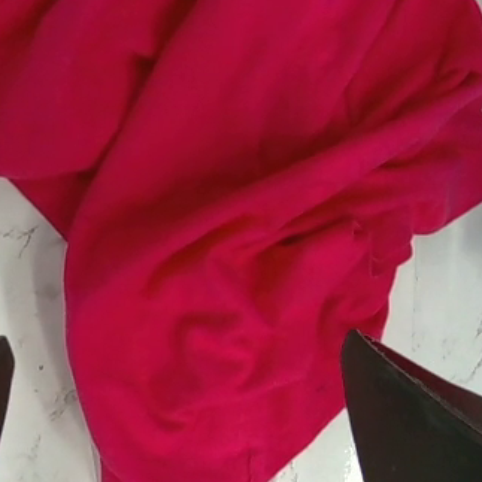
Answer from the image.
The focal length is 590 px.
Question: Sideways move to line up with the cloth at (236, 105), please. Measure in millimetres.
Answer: Right 27 mm.

